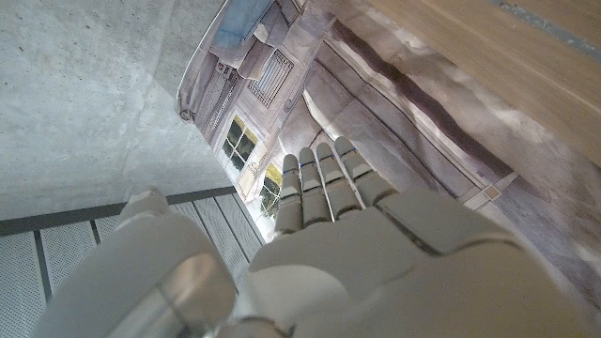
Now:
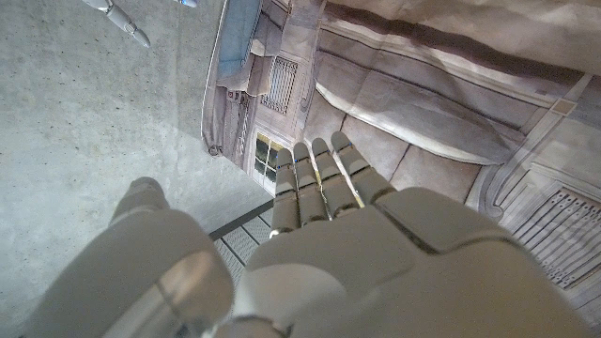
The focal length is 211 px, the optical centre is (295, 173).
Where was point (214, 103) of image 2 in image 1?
[201, 68]
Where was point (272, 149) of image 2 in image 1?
[245, 136]
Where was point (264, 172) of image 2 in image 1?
[230, 155]
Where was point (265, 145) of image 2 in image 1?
[239, 130]
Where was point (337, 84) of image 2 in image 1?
[322, 99]
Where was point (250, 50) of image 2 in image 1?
[253, 32]
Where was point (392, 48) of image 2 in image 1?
[378, 87]
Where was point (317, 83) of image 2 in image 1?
[306, 90]
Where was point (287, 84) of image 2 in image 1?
[279, 79]
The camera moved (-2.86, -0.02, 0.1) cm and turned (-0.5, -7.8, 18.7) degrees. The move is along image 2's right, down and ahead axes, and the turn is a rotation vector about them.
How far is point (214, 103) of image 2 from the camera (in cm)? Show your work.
In image 1: (201, 68)
Lens distortion: small, but non-square pixels can throw off triangulation
Depth by eye ≈ 103.9 cm
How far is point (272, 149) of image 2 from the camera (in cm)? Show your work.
In image 1: (245, 136)
Lens distortion: small
With the camera's turn undone = (245, 136) rotated by (0.5, 7.8, -18.7) degrees = (265, 148)
Disparity in x = 265 - 272 = -7 px, too small to triangulate
Depth by eye ≈ 92.9 cm
